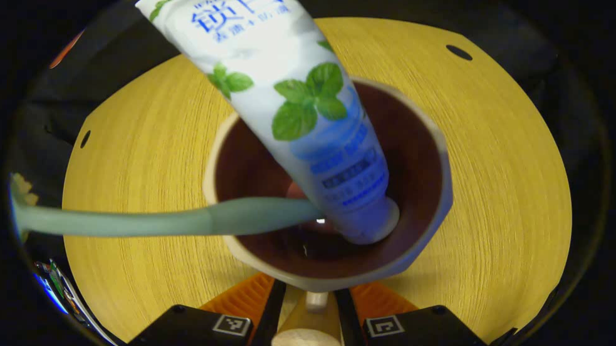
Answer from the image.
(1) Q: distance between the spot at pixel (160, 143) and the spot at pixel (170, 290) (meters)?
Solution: ~0.173 m
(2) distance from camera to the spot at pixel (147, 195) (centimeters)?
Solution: ~15.6 cm
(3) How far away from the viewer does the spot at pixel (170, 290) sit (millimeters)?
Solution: ~124 mm
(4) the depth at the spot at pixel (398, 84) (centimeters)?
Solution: ~18.0 cm
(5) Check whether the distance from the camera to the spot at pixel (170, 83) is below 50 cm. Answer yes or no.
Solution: yes
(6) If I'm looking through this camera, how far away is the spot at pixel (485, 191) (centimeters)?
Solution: ~13.0 cm
